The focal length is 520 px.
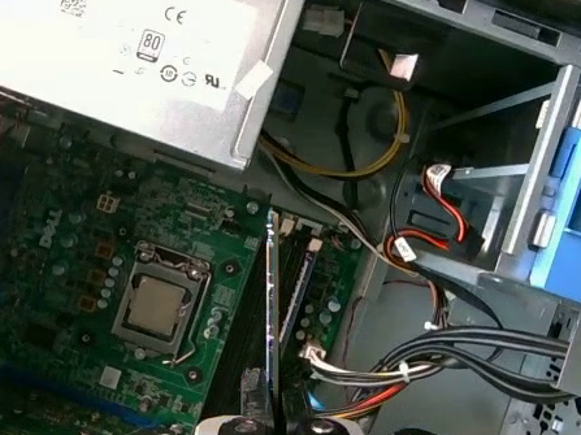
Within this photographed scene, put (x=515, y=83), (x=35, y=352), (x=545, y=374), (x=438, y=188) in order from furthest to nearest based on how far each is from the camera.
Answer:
(x=545, y=374) → (x=35, y=352) → (x=438, y=188) → (x=515, y=83)

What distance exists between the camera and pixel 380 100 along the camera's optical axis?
1.179 ft

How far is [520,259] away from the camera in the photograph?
0.211 metres

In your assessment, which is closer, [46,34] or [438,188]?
[46,34]

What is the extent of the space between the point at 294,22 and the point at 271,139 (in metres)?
0.132

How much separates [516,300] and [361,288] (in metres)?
0.096

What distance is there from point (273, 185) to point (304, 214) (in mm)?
29

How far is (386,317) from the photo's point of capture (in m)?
0.371

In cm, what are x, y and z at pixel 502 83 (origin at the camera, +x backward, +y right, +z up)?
(-27.1, 10.8, 6.9)

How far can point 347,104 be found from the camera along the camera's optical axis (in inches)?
13.97

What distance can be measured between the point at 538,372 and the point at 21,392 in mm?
345

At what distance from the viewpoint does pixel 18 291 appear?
12.91 inches

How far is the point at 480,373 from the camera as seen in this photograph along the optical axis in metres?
0.279

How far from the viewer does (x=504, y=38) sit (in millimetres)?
201

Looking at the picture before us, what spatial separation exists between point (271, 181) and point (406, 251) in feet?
0.366

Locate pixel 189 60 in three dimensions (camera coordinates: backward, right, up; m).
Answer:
(-0.196, -0.040, 0.061)

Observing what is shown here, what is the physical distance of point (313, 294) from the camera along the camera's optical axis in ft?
1.124

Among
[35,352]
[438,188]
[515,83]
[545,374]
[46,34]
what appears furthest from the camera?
[545,374]

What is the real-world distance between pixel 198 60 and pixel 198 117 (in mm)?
22

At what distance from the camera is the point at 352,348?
14.54 inches

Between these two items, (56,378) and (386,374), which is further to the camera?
(56,378)

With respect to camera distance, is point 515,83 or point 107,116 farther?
point 515,83

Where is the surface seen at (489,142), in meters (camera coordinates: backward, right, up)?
(-0.266, 0.099, 0.038)
